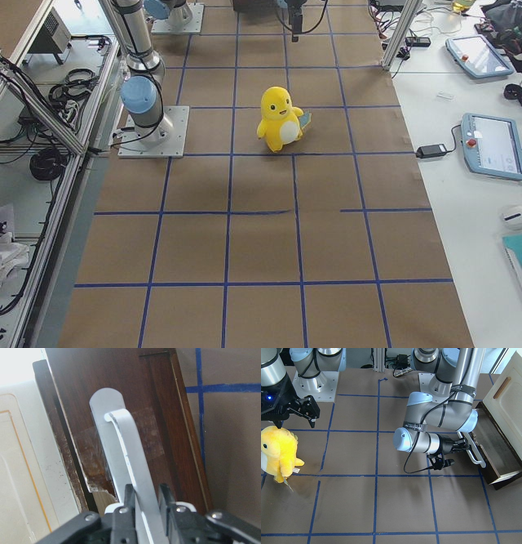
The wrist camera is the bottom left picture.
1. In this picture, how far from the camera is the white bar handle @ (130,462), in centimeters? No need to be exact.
14 cm.
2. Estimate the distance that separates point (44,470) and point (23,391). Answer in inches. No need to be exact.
4 in.
